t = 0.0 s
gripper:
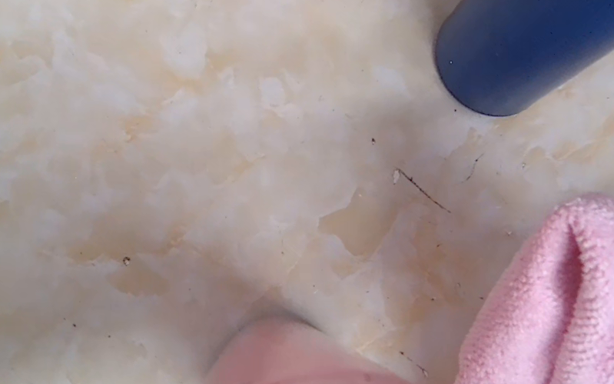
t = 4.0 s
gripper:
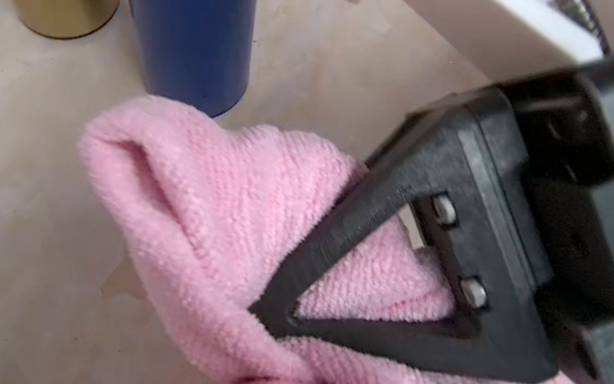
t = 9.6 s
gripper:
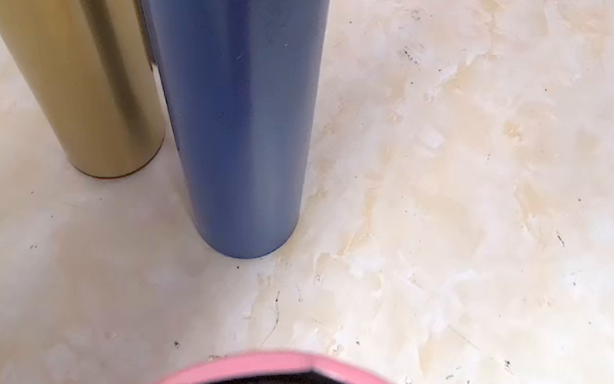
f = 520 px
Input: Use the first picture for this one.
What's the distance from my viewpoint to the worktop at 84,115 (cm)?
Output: Roughly 25.6 centimetres.
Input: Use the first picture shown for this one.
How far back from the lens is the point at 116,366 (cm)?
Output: About 23.9 centimetres.
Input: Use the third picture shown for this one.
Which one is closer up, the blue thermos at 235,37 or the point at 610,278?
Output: The blue thermos at 235,37 is in front.
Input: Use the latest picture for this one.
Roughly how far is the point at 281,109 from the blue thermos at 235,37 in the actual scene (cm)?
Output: It comes to 4.0 centimetres.
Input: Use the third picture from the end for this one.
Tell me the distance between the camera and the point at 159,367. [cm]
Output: Estimated at 24.2 centimetres.
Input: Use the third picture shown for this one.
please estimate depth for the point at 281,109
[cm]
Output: I'd estimate 18.4 centimetres.
